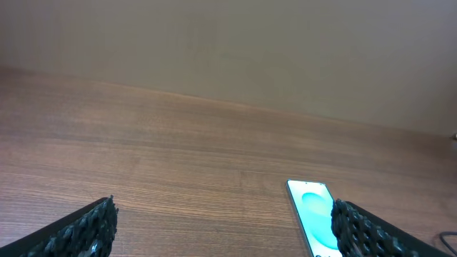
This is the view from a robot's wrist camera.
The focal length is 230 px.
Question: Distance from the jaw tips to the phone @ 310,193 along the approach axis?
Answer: 20.9 cm in the pointing direction.

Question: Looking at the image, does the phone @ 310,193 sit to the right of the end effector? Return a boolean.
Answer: True

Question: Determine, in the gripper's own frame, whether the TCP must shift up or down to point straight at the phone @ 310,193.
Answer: Move the gripper down.

